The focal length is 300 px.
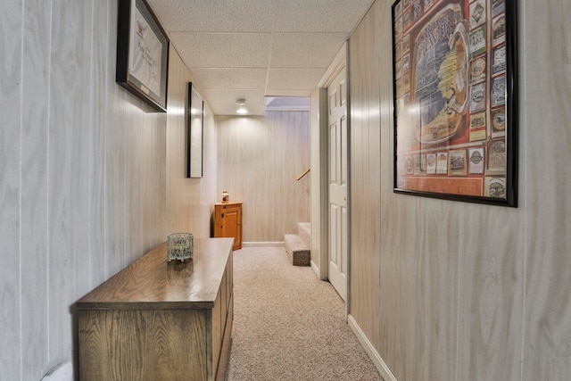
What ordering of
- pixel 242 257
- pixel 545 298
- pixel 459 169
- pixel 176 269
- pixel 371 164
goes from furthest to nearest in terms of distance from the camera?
pixel 242 257
pixel 371 164
pixel 176 269
pixel 459 169
pixel 545 298

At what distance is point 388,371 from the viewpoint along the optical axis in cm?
161

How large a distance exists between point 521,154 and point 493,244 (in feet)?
0.91

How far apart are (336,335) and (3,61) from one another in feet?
7.40

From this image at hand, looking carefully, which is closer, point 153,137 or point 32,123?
point 32,123

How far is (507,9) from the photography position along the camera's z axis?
832 mm

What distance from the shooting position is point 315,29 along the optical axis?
2.11m

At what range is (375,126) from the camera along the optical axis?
182cm

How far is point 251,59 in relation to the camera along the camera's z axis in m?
2.60

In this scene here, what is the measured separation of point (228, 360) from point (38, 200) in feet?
4.82

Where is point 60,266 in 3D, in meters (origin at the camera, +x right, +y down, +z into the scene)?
(-0.75, 0.25, 0.99)

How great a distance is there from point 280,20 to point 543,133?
1710 mm

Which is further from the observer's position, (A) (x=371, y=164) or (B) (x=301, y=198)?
(B) (x=301, y=198)

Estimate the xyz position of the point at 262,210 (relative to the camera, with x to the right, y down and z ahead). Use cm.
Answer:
(-39, 33, 508)

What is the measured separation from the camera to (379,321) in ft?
5.76

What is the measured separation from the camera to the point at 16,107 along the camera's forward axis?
81 cm

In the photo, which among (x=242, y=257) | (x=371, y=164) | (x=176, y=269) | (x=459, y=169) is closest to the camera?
(x=459, y=169)

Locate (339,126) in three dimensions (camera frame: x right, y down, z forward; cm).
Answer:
(52, -62, 285)

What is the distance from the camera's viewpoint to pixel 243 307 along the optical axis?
8.63 feet

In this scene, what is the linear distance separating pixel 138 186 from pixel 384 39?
1605 mm

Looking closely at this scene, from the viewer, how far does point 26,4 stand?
2.75 feet

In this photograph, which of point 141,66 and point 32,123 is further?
point 141,66

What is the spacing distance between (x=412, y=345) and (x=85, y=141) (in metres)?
1.65
